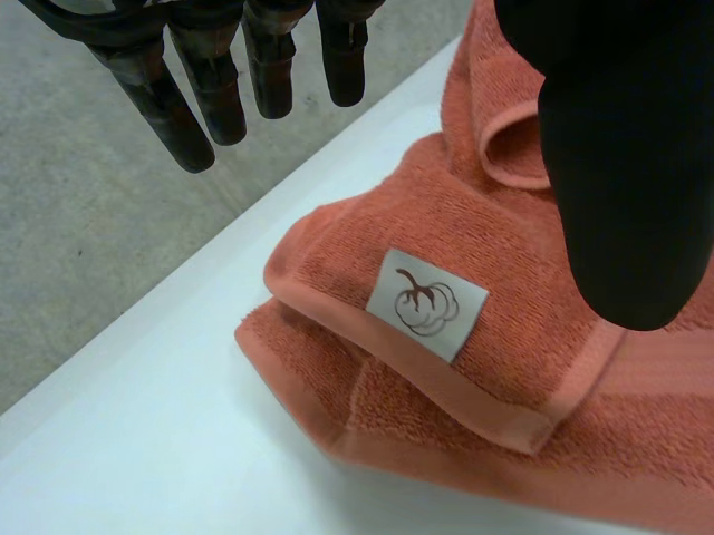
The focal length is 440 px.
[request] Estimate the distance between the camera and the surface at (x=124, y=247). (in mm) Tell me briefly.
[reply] Roughly 618 mm from the viewpoint.
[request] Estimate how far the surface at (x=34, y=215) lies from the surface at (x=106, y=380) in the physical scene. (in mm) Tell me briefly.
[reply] approx 245 mm
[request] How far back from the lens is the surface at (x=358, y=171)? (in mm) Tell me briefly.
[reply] It's roughly 609 mm from the lens.
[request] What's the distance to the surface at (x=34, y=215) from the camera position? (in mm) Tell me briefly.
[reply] 553 mm.
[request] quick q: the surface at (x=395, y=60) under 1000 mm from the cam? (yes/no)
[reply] Yes
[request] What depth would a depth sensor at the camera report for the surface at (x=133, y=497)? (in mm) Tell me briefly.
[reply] I'd say 332 mm.
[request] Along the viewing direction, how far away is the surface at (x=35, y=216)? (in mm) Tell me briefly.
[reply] The depth is 554 mm.
